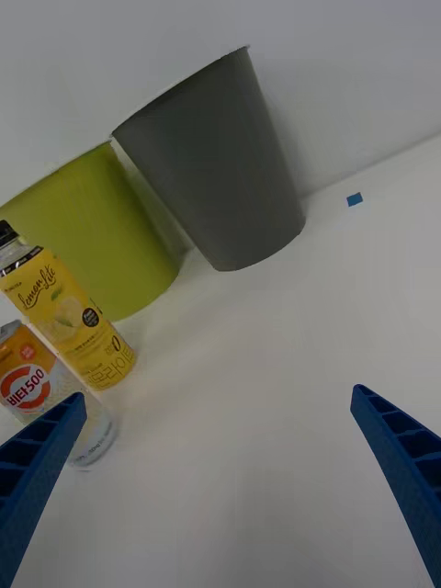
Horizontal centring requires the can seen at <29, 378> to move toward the right.
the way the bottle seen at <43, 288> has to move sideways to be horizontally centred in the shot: right.
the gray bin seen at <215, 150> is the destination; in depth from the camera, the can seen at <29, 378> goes farther
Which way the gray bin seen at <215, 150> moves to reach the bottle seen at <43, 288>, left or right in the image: left.
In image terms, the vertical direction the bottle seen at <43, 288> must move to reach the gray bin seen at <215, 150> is up.
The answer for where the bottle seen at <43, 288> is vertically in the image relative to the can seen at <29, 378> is up.
